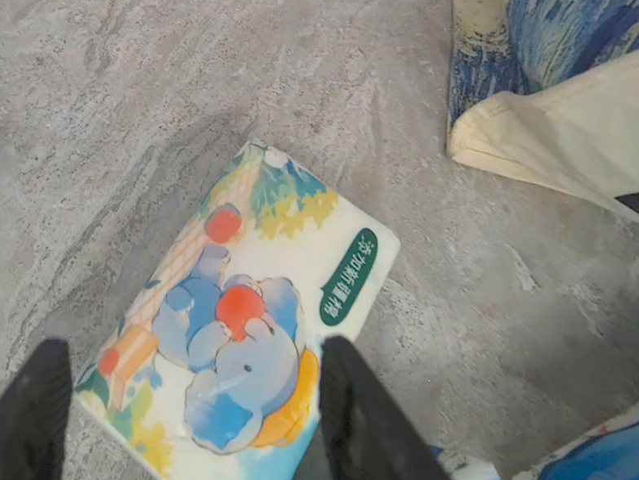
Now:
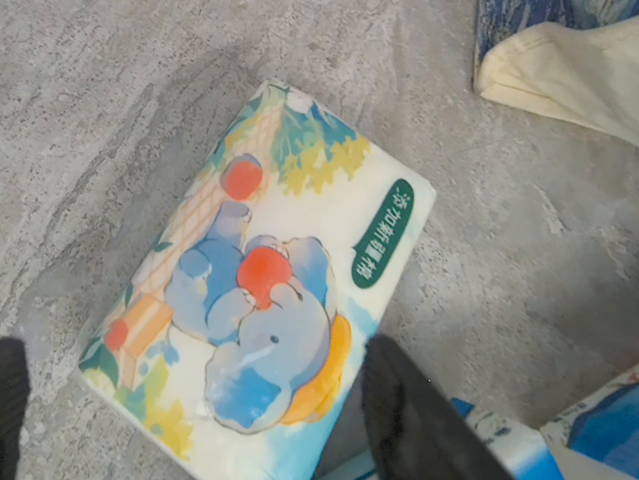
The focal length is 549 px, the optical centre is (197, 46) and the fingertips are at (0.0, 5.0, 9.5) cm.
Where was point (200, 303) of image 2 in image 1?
[182, 334]
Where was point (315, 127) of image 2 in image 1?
[289, 180]
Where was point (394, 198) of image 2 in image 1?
[359, 245]
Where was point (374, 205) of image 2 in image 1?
[341, 251]
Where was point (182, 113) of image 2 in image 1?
[179, 172]
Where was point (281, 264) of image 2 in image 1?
[255, 300]
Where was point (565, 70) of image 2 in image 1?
[525, 135]
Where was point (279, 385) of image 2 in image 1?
[251, 411]
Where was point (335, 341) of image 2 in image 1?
[303, 373]
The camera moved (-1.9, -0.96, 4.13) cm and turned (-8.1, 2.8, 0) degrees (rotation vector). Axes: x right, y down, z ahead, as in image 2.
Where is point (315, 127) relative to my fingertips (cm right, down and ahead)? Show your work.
Match in image 1: (289, 180)
Lens distortion: small
Corrected for the turn = (289, 180) rotated by (8.1, -2.8, 0) degrees = (260, 99)
Disparity in x = 260 - 315 = -55 px
Pixels from centre = 260 - 197 = 63 px
Depth = (focal length × move right - pixels from centre × move ahead) / disparity = (549 × (-1.9) - 63 × 4.13) / (-55) = (-1043.1 - 260.19) / (-55) = -1303.29 / (-55) = 23.7 cm
Right of the camera ≈ 5.1 cm
Down from the camera ≈ 3.3 cm
Offset = (right, down, depth) - fingertips = (5.1, 3.3, 23.7) - (0.0, 5.0, 9.5) = (5.1, -1.7, 14.2) cm
If I closed now, would that point be between the fingertips? no
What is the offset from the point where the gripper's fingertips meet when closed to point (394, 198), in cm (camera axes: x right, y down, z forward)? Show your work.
Match in image 1: (359, 245)
Lens distortion: small
Corrected for the turn = (359, 245) rotated by (8.1, -2.8, 0) degrees = (324, 159)
Disparity in x = 324 - 394 = -70 px
Pixels from centre = 324 - 197 = 127 px
Depth = (focal length × move right - pixels from centre × move ahead) / disparity = (549 × (-1.9) - 127 × 4.13) / (-70) = (-1043.1 - 524.51) / (-70) = -1567.61 / (-70) = 22.4 cm
Right of the camera ≈ 8.0 cm
Down from the camera ≈ 5.8 cm
Offset = (right, down, depth) - fingertips = (8.0, 5.8, 22.4) - (0.0, 5.0, 9.5) = (8.0, 0.8, 12.9) cm
If I closed now, would that point be between the fingertips? no
